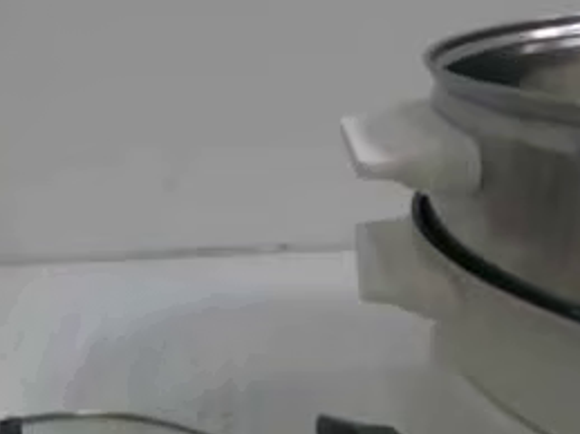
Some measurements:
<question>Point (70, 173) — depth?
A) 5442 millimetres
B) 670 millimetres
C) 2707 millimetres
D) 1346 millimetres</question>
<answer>B) 670 millimetres</answer>
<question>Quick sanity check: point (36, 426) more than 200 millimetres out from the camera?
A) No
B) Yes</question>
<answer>B) Yes</answer>
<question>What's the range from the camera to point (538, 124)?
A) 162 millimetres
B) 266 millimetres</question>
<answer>B) 266 millimetres</answer>
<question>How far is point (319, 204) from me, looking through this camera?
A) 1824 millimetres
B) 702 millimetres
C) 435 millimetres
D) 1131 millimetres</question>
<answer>B) 702 millimetres</answer>
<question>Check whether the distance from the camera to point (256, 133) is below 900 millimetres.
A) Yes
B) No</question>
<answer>A) Yes</answer>
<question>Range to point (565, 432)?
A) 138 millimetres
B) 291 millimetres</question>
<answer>B) 291 millimetres</answer>
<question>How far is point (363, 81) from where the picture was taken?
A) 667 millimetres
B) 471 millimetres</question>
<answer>A) 667 millimetres</answer>
